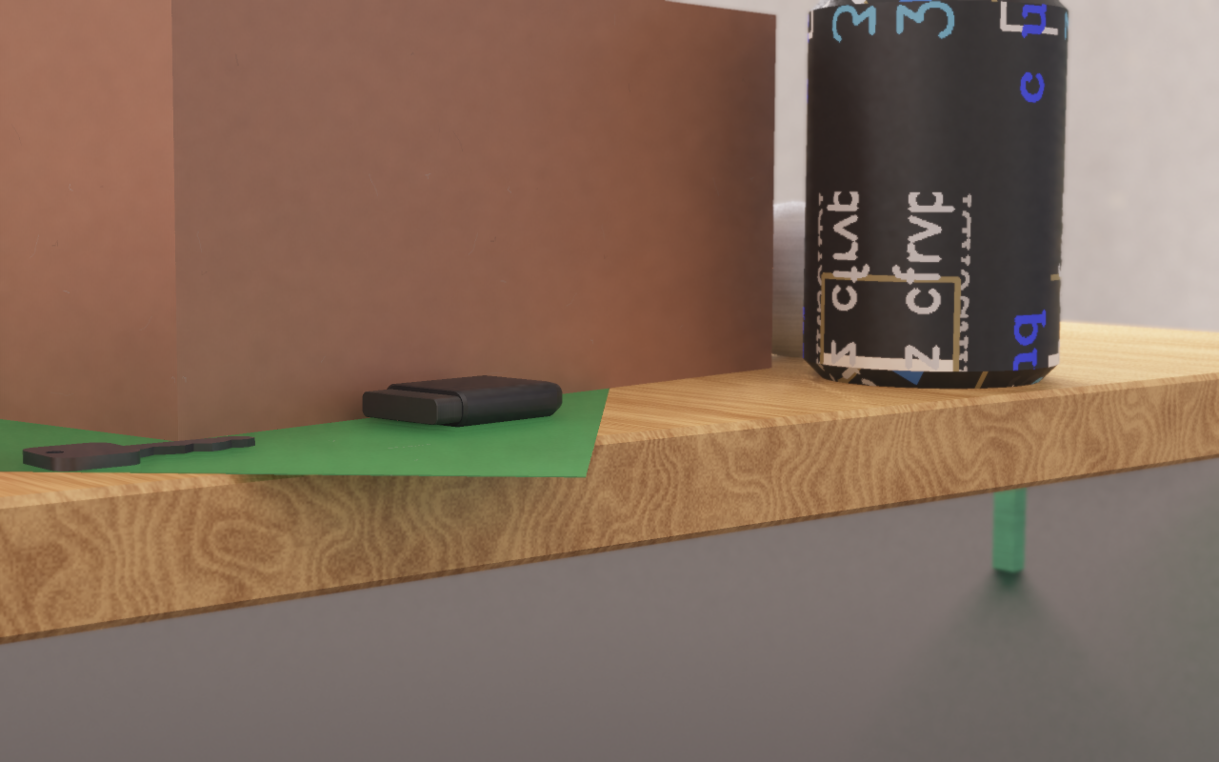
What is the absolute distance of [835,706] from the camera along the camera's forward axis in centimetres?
277.8

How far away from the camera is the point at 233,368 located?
1.617 feet

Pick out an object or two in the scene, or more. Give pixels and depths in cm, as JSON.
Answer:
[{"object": "key", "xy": [120, 453], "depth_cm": 43.7}]

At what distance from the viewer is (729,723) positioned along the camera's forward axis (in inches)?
105.75

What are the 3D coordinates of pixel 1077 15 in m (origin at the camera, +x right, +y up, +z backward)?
(1.202, 0.938, -5.112)

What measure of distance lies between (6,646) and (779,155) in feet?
7.222

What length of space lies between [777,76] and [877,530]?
3.576ft

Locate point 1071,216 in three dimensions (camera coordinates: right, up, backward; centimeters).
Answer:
(119.9, 42.6, -516.2)

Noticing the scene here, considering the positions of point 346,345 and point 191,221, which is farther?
point 346,345

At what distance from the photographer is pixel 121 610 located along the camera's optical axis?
413mm

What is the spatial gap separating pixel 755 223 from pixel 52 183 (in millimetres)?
254

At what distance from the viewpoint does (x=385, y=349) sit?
535 millimetres

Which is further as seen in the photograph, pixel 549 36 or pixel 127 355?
pixel 549 36

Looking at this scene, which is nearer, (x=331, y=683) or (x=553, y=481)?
(x=553, y=481)

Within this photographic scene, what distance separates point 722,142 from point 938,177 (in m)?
0.080

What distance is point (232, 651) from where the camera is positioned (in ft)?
10.122

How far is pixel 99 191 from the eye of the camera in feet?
1.614

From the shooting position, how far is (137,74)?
0.480m
